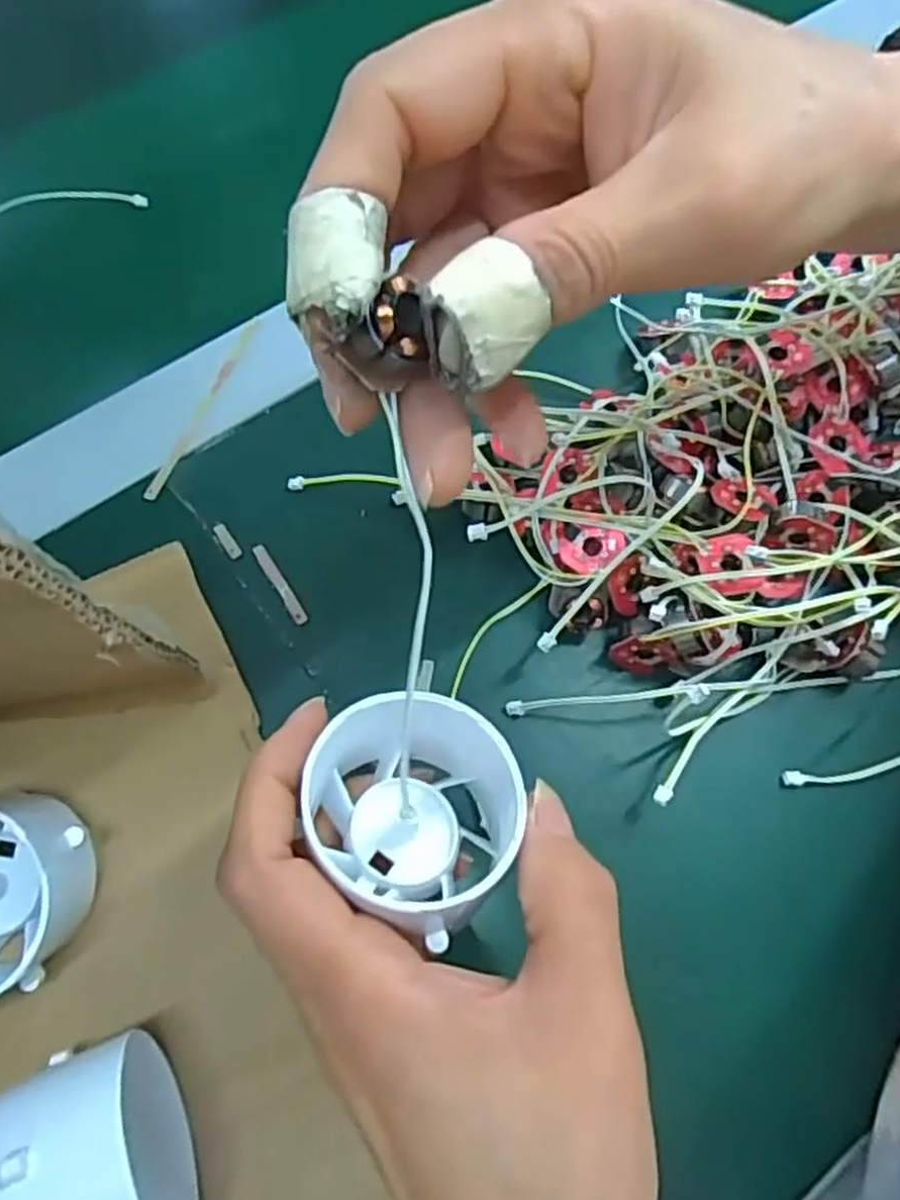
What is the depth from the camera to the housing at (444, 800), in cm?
19.3
